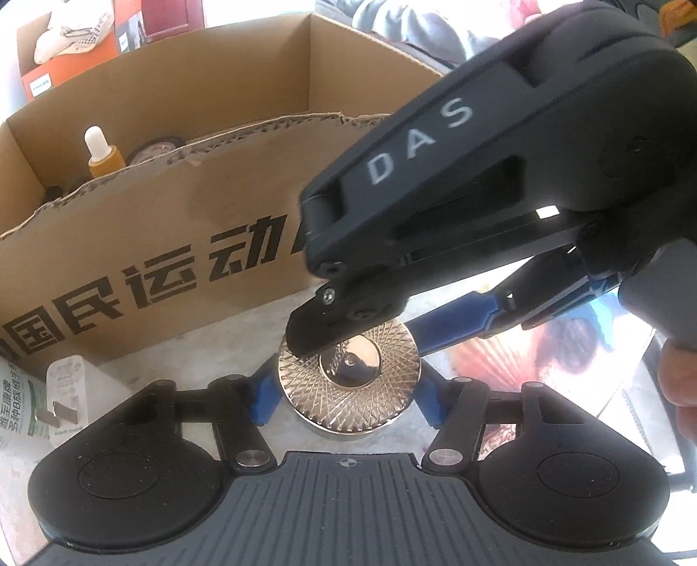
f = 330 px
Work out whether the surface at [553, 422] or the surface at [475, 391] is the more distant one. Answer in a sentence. That's the surface at [475, 391].
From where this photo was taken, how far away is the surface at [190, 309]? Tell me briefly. 5.7 inches, roughly.
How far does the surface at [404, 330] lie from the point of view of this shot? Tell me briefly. 4.6 inches from the camera.
